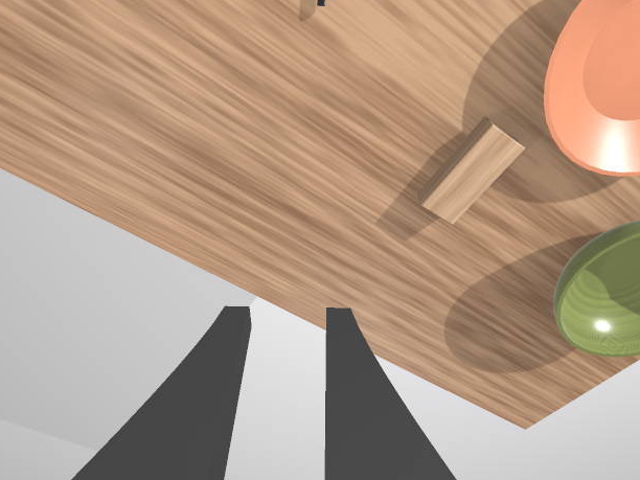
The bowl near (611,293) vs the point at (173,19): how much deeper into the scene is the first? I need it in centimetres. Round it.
Around 11 centimetres
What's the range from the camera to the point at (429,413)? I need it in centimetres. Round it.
Around 187 centimetres
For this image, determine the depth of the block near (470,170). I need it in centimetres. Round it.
Around 30 centimetres
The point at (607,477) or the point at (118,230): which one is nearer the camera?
The point at (118,230)
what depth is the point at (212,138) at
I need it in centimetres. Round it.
Around 31 centimetres
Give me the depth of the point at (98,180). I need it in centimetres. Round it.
Around 33 centimetres
